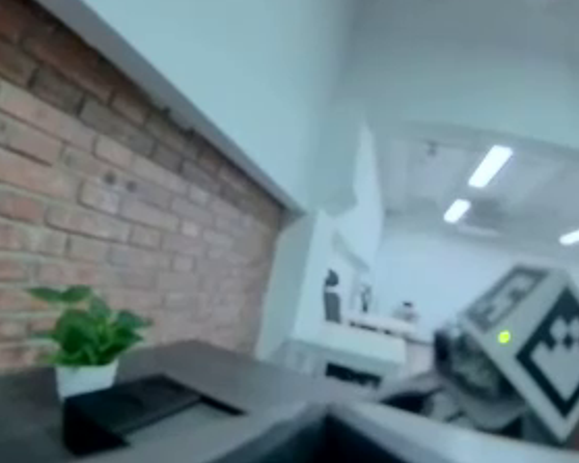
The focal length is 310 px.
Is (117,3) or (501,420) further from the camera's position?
(117,3)

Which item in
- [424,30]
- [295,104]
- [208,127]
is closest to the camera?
[208,127]

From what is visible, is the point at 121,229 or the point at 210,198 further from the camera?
the point at 210,198

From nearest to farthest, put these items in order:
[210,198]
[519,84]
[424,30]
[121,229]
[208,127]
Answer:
[121,229]
[208,127]
[210,198]
[519,84]
[424,30]

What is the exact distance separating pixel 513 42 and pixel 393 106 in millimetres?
1008

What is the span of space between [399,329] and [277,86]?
2909 mm

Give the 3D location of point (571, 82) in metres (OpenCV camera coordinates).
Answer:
(1.789, -1.023, 1.463)

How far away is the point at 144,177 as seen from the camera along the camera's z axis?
80.1 centimetres

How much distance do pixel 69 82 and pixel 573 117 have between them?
7.851 feet

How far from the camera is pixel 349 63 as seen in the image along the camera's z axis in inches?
75.16

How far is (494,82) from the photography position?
5.308 ft

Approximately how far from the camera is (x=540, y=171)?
321.2 centimetres

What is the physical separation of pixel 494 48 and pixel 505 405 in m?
2.355

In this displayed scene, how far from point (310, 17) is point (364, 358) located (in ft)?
5.230

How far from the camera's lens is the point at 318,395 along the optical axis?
0.773 meters

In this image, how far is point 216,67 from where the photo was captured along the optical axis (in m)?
0.789

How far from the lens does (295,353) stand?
4.876ft

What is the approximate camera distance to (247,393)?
712 mm

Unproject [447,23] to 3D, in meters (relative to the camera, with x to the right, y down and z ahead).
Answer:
(1.033, -1.451, 1.777)

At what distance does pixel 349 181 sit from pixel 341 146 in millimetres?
217

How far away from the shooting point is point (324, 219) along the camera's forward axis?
1.827m

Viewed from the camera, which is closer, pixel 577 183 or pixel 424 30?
pixel 424 30

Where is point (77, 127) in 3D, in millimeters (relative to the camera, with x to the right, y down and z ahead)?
(-447, -220, 597)
